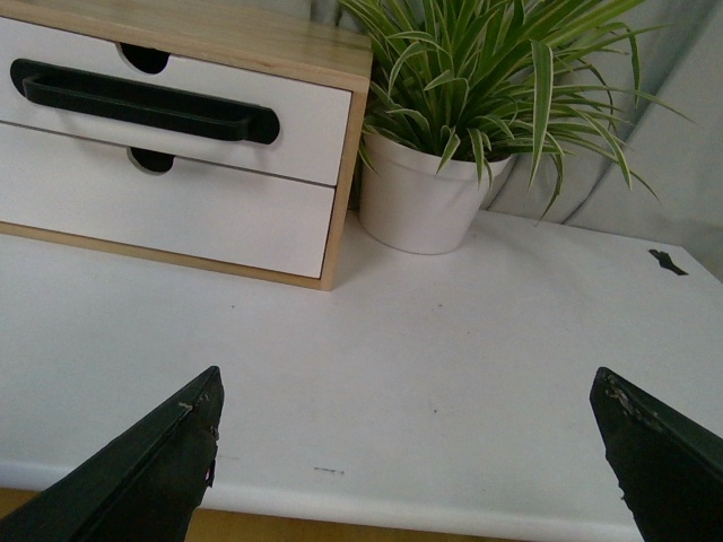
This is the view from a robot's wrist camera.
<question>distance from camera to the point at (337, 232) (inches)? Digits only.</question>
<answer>16.4</answer>
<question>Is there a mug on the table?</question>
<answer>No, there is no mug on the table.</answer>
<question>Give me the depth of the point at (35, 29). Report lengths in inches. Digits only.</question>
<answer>12.7</answer>
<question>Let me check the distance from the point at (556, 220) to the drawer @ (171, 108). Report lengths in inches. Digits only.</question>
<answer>22.5</answer>
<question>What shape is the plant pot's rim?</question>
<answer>Round</answer>
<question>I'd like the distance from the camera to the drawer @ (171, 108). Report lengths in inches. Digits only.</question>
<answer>13.2</answer>
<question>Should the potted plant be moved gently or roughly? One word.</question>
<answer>Gently</answer>
